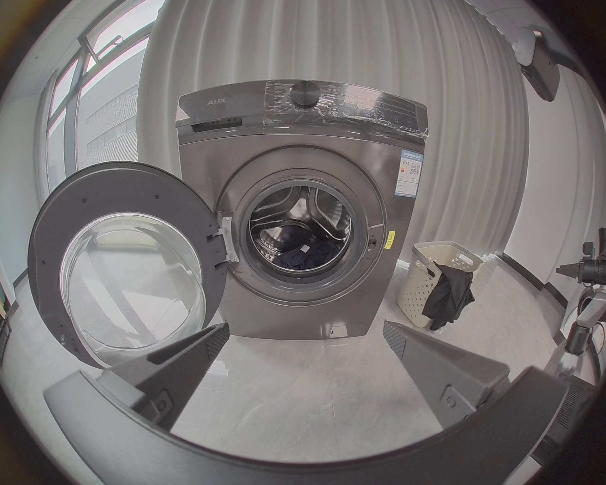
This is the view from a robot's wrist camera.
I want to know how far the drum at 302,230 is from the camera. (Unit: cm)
72.3 cm
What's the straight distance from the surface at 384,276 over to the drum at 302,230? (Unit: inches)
15.4 in
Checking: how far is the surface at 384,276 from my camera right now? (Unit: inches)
18.6 in
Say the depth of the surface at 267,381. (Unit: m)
0.467 m
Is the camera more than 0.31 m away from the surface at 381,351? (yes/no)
Yes
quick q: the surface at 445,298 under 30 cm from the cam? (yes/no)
No
